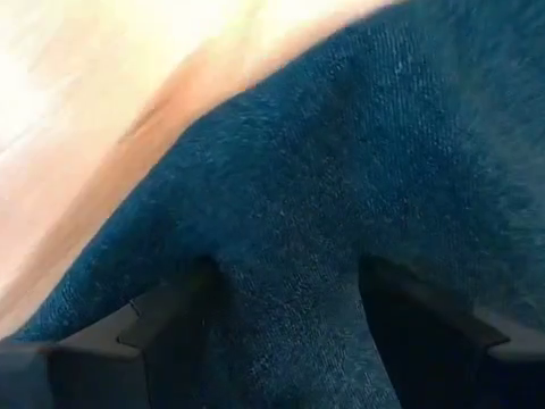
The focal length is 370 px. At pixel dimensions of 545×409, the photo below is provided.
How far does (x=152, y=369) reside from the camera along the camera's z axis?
0.060 meters

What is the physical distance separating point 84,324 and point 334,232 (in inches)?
2.87

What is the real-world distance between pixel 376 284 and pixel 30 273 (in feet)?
0.296

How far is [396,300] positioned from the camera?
0.084 m

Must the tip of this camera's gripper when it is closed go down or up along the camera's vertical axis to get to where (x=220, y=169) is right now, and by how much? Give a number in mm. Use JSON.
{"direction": "up", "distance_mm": 29}

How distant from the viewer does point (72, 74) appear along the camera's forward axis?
0.081 meters

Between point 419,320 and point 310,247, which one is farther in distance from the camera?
point 310,247

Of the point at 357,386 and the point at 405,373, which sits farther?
the point at 357,386

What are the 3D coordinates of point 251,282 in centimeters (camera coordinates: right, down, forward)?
(-0.6, 2.2, 10.4)

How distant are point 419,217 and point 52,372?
0.099 m

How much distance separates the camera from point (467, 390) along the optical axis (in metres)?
0.062

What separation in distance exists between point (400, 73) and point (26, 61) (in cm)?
9.1

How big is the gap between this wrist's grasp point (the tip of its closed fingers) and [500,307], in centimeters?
6.7

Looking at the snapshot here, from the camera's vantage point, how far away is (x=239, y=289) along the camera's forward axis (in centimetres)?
10.4

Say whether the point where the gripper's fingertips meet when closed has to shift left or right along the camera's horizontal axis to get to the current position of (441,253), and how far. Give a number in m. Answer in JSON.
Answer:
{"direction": "right", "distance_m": 0.047}

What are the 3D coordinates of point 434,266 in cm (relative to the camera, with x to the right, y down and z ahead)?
(4.8, 1.8, 11.2)

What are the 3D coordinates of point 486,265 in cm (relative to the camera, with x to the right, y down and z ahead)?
(6.3, 1.8, 11.2)

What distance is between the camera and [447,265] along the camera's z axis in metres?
0.112

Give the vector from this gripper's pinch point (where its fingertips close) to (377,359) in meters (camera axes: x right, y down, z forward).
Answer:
(0.029, 0.027, 0.003)

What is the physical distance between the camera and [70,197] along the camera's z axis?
90 millimetres

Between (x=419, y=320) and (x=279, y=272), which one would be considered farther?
(x=279, y=272)

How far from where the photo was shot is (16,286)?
0.304ft

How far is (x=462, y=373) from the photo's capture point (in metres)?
0.063

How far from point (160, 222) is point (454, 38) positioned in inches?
3.71

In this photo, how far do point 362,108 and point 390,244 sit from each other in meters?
0.040
